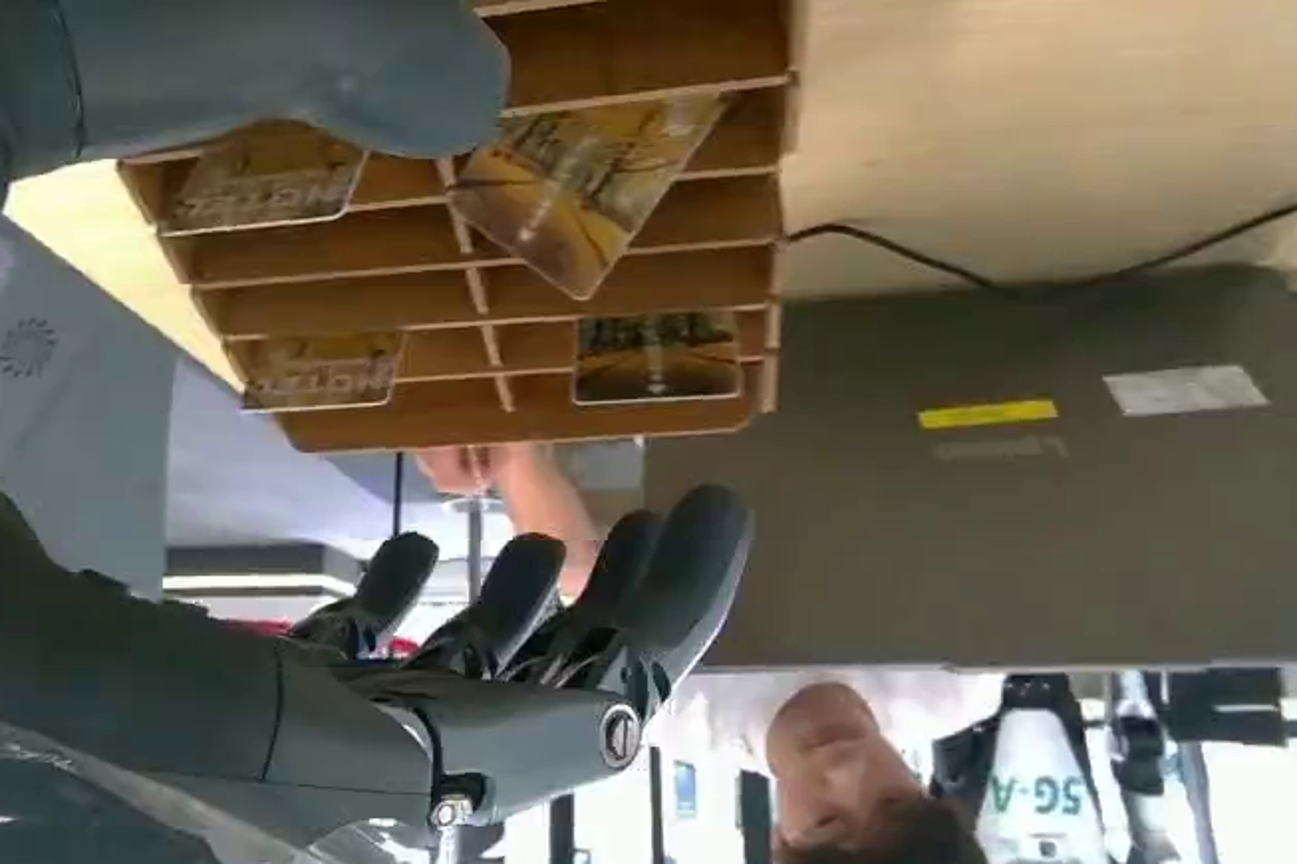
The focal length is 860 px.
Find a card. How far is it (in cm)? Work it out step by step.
Position in the image: (654, 358)
Opposite edges: (576, 362), (737, 352)
Span in the image = √((737 - 576)² + (362 - 352)²) = 161 px
Real span ≈ 5.3 cm
Depth = focal length · real span / span in the image = 860 · 5.3 / 161 = 28.3 cm
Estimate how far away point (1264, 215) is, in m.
0.436
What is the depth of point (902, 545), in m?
0.401
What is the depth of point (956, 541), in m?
0.397
